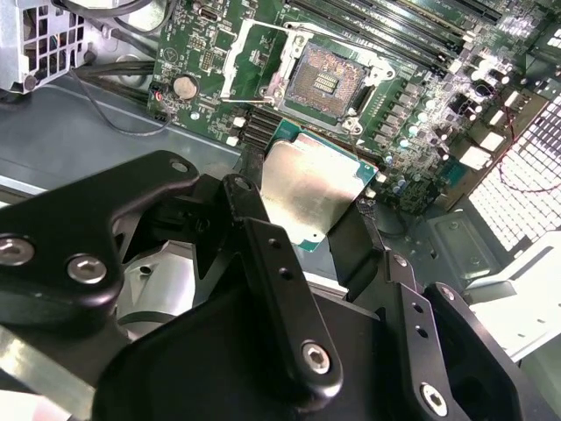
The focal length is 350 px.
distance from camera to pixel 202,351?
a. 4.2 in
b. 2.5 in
b.
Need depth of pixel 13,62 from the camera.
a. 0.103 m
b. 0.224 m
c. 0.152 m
b.
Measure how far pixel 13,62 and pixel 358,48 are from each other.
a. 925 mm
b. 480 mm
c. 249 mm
c.
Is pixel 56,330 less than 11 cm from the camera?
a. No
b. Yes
b.
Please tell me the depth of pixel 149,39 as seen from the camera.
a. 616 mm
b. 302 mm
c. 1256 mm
b.
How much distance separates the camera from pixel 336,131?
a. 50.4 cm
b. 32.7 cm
b.
